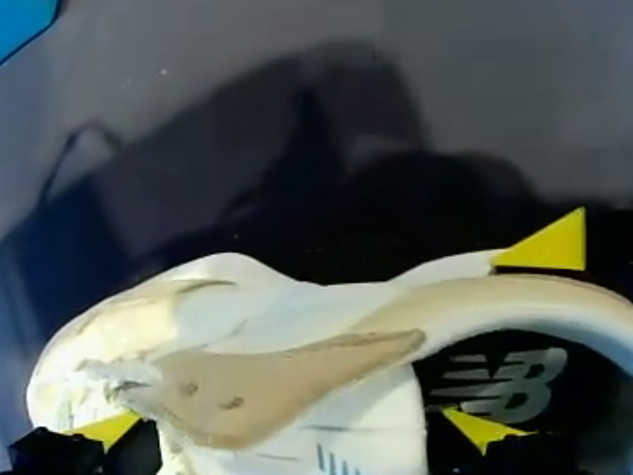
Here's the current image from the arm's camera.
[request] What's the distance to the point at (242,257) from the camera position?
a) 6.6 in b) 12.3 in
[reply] a
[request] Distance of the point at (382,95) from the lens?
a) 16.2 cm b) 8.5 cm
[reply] a
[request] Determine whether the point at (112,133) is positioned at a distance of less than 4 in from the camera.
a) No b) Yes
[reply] a
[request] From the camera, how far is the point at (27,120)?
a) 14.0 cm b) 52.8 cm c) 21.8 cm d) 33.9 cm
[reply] c
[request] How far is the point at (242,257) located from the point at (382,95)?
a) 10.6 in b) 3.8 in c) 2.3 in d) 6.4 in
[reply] b
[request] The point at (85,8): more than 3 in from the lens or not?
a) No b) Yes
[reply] b
